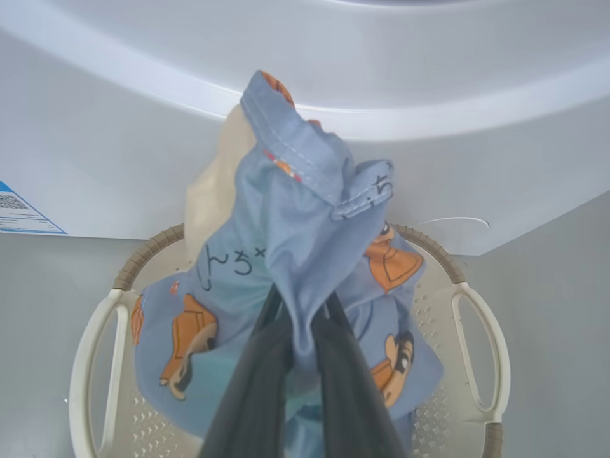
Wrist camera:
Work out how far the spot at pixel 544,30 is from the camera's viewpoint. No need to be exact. 0.15 m
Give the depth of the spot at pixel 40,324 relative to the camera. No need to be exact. 0.31 m
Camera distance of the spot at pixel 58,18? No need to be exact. 0.13 m
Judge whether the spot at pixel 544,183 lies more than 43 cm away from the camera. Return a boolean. false
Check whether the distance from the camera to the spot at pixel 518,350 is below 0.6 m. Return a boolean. true
